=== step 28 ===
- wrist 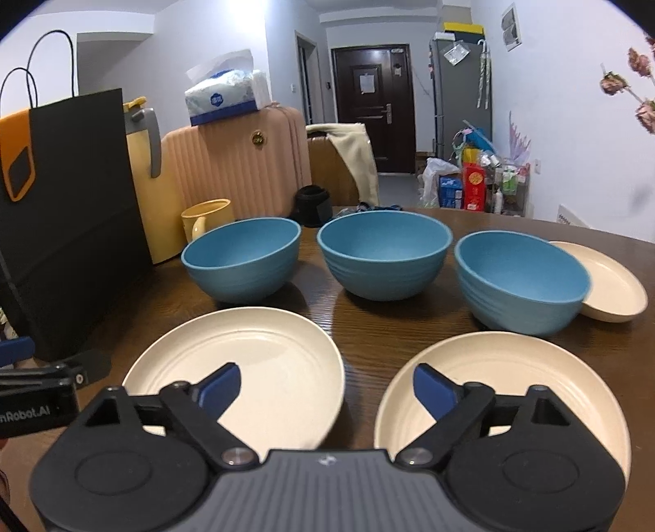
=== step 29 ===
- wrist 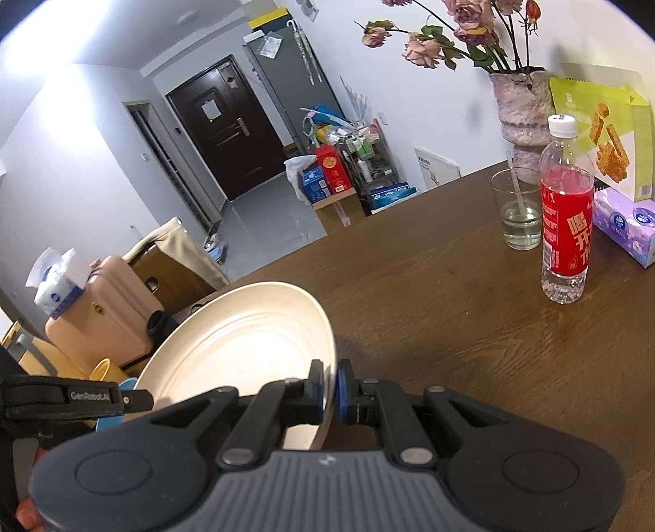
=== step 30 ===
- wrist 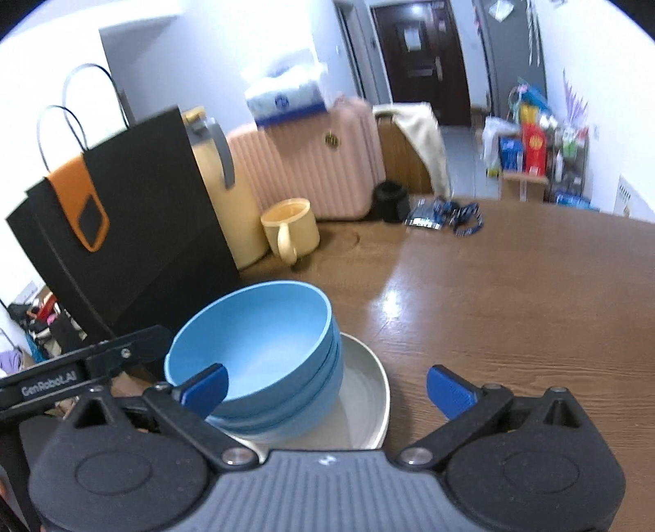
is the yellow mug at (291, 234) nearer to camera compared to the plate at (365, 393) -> nope
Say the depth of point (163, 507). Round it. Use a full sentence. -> The depth at point (163, 507) is 4 cm.
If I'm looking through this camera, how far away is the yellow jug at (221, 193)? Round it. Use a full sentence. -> Along the camera's viewing axis, the yellow jug at (221, 193) is 48 cm out.
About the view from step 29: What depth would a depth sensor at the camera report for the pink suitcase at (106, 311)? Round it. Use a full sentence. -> By my estimate, the pink suitcase at (106, 311) is 55 cm from the camera.
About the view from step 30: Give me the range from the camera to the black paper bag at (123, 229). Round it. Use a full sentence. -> The distance between the lens and the black paper bag at (123, 229) is 31 cm.
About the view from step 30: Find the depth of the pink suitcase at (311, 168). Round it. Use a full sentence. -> The distance between the lens and the pink suitcase at (311, 168) is 55 cm.
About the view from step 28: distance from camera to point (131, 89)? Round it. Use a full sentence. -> The range from the camera to point (131, 89) is 236 cm.
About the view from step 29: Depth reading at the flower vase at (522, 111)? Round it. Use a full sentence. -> The photo places the flower vase at (522, 111) at a depth of 40 cm.
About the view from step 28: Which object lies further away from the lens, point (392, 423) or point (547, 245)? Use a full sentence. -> Checking point (392, 423) against point (547, 245), the farther from the camera turns out to be point (547, 245).
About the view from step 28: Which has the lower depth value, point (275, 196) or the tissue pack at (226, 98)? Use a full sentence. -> Of point (275, 196) and the tissue pack at (226, 98), the one in front from the camera's view is the tissue pack at (226, 98).
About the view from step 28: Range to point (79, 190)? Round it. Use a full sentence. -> Seen from the camera, point (79, 190) lies at a depth of 29 cm.
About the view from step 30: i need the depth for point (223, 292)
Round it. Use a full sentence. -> The range from the camera to point (223, 292) is 51 cm.
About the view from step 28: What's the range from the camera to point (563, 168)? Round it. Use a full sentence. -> In camera coordinates, point (563, 168) has a depth of 111 cm.
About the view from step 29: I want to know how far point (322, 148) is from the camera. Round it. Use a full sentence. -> The camera is separated from point (322, 148) by 192 cm.
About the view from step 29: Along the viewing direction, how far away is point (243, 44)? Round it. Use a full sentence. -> The distance between the lens and point (243, 44) is 209 cm.
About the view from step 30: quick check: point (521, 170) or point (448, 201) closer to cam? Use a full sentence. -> Point (521, 170) and point (448, 201) differ in depth, and the closer of them is point (448, 201).
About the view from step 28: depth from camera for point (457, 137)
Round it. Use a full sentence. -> The distance between the lens and point (457, 137) is 235 cm.
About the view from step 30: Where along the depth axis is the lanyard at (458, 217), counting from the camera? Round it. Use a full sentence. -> From where the picture was taken, the lanyard at (458, 217) is about 51 cm away.
